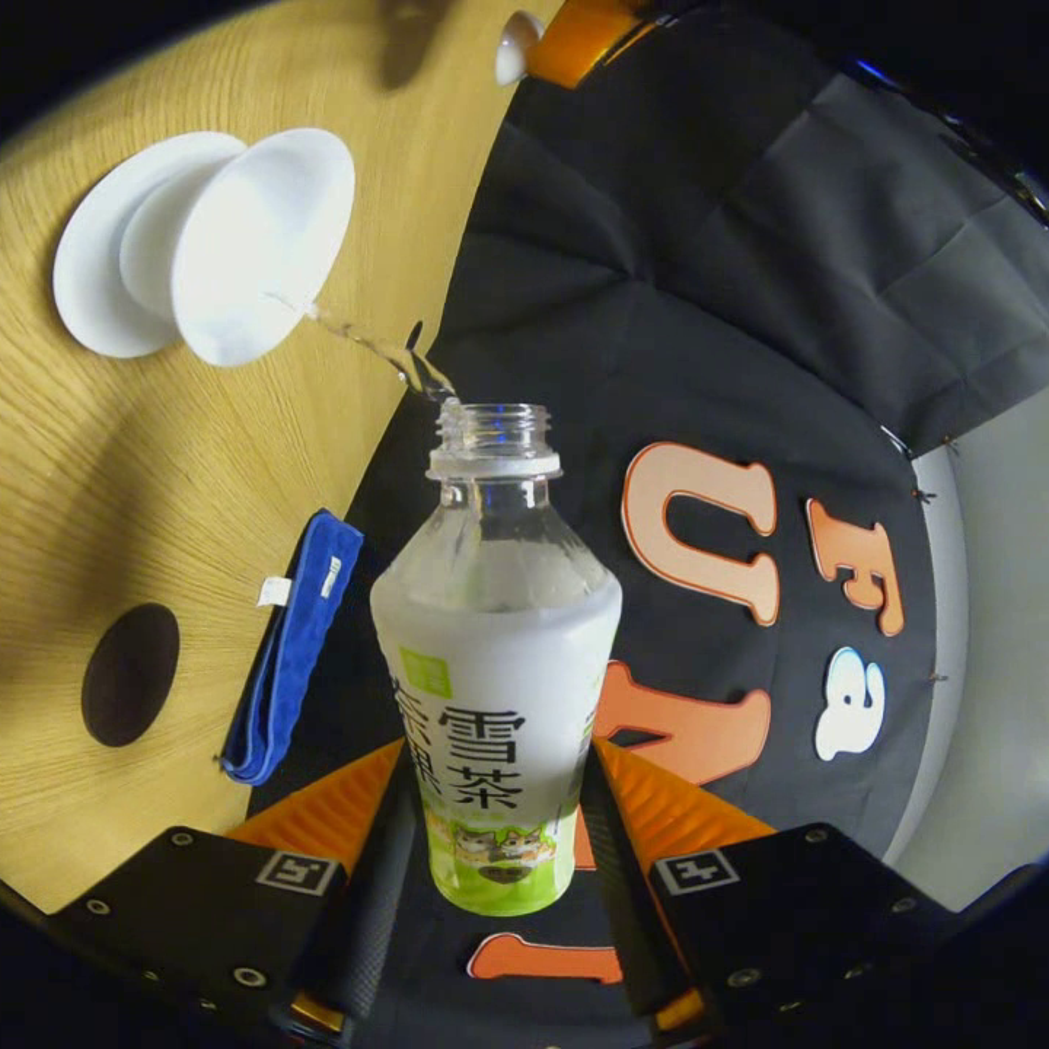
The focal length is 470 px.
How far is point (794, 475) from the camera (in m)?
0.74
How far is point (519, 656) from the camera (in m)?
0.08
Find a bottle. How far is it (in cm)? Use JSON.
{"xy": [494, 602], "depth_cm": 8.0}
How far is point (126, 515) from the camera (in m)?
0.19
